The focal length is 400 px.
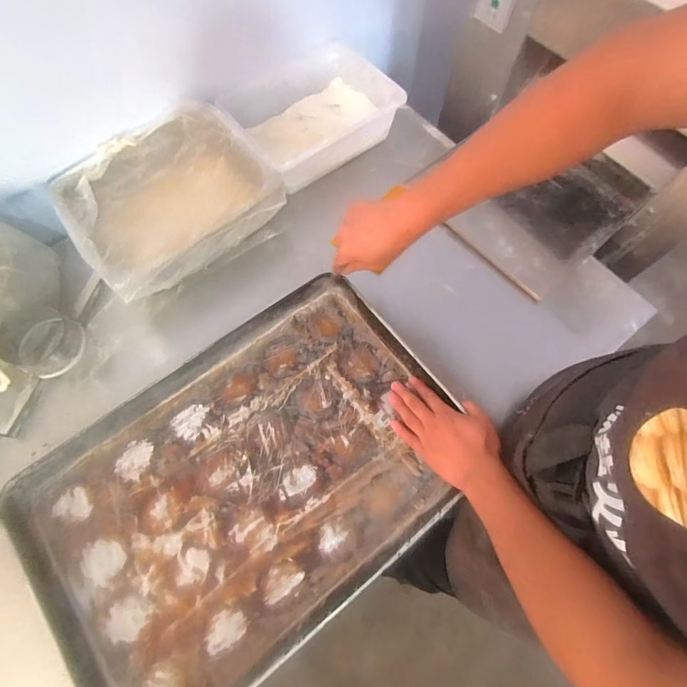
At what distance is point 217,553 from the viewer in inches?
22.16

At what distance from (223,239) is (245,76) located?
41.7cm

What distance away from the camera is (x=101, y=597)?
0.541m

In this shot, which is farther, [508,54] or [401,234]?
[508,54]

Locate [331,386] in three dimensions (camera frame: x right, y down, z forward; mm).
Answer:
(-20, 71, 652)

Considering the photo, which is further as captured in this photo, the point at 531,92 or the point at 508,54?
the point at 508,54

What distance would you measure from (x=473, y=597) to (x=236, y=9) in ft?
3.810

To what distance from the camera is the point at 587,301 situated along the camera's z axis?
27.30 inches

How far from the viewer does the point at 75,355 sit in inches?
25.67

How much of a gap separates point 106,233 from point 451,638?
57.31 inches

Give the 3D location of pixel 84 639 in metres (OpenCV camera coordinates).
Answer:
(-0.343, 0.391, 0.526)

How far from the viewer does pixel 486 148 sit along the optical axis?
16.15 inches

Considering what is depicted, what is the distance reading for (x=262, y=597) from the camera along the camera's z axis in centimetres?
54.6

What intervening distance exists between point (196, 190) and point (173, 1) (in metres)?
0.356

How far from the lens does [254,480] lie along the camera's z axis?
601 mm

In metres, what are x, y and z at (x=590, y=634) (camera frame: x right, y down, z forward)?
(0.182, 0.214, 0.293)

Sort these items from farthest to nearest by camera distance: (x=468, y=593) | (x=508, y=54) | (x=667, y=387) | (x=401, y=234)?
1. (x=508, y=54)
2. (x=468, y=593)
3. (x=401, y=234)
4. (x=667, y=387)

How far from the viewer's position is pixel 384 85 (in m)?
0.793

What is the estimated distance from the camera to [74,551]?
1.834 feet

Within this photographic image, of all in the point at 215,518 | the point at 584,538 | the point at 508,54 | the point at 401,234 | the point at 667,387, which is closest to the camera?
the point at 667,387

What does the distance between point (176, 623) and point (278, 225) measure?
65.8 centimetres

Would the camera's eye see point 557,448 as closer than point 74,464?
Yes

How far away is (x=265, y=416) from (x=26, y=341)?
1.376 ft
